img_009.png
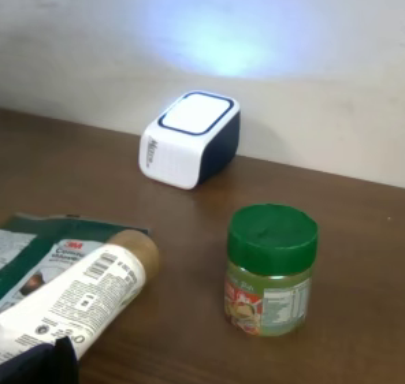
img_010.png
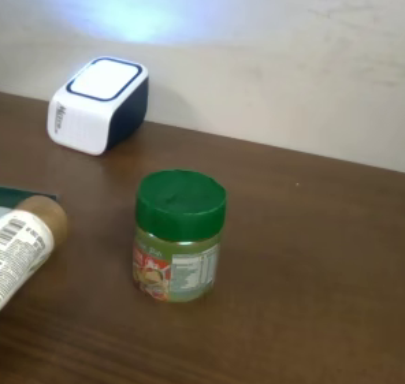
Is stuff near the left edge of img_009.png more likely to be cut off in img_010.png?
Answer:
Yes
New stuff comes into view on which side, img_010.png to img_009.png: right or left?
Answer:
Left
